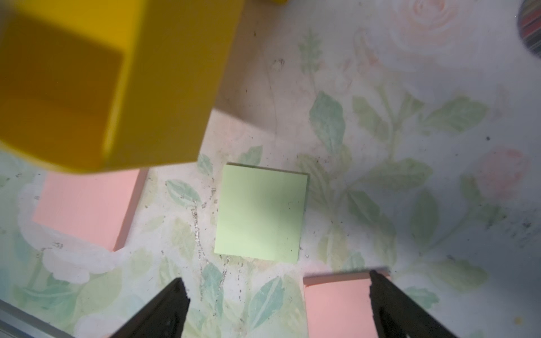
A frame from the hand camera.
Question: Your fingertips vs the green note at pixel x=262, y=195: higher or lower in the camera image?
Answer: The fingertips are lower in the camera image.

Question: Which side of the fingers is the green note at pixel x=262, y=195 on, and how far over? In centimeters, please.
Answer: My estimate is 1.1 cm to the left.

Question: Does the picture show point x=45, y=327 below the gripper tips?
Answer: Yes.

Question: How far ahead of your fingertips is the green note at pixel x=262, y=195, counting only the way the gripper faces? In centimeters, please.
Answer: It's 8.8 cm.

